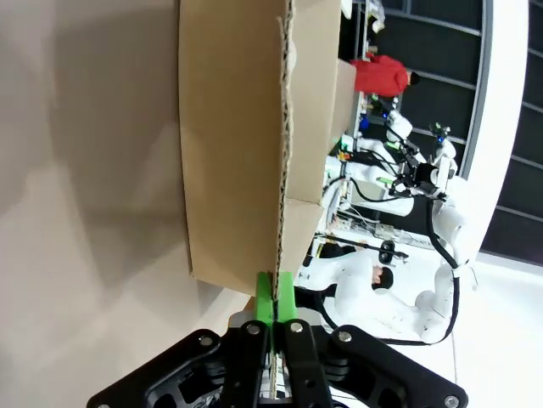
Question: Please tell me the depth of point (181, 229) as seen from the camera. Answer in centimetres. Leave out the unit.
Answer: 31.1

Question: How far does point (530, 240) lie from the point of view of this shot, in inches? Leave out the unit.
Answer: 155.4

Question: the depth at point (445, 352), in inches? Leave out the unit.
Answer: 117.2

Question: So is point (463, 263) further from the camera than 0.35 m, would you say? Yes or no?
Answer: yes

